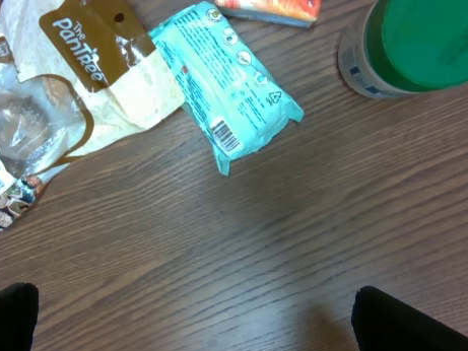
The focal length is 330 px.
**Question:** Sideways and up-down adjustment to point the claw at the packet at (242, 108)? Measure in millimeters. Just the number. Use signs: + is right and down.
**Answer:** (33, -18)

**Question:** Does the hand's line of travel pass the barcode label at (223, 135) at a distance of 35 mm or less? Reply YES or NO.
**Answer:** YES

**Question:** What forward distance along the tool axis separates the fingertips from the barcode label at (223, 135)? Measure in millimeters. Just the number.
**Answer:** 177

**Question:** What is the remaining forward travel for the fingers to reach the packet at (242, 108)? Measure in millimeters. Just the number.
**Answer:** 178

